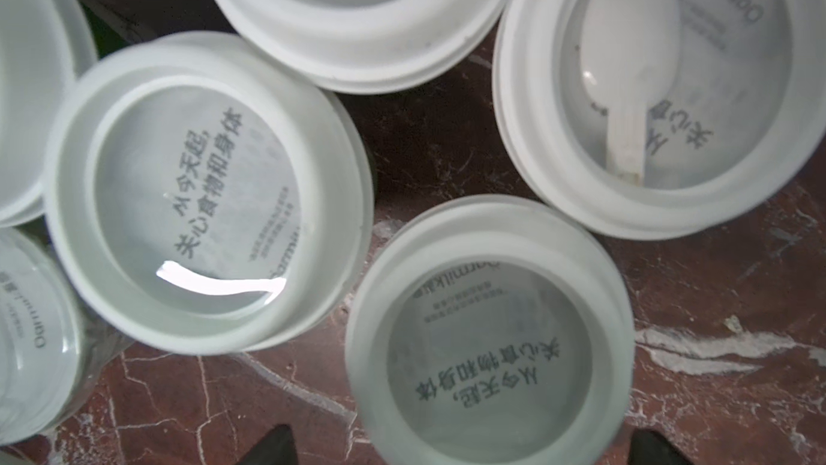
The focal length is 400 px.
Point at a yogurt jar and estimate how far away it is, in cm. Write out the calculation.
Pixel: (492, 325)
Edges: (346, 334), (632, 366)
Apparent span = sqrt((632 - 346)^2 + (366 - 334)^2) = 288 px
Real span: about 6.7 cm
Depth = focal length * real span / apparent span = 400 * 6.7 / 288 = 9.3 cm
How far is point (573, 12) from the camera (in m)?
0.082
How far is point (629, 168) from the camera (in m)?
0.090
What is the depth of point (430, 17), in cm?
7.8
